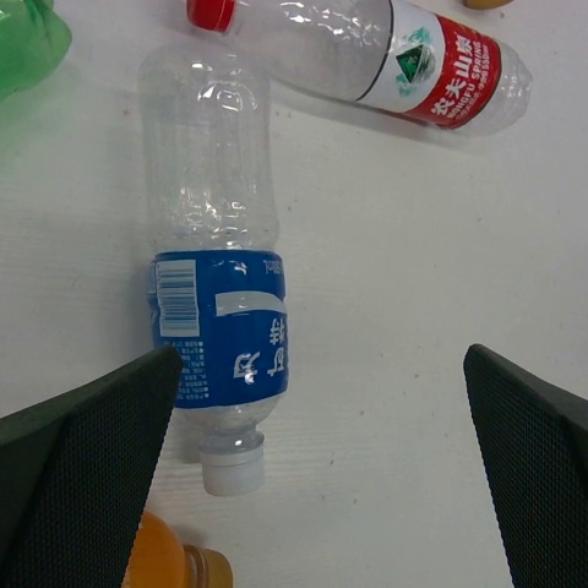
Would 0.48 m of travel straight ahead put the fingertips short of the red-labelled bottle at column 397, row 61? no
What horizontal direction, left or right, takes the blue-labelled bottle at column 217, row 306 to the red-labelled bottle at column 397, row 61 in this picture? right
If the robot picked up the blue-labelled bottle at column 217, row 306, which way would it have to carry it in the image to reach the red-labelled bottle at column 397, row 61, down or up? up
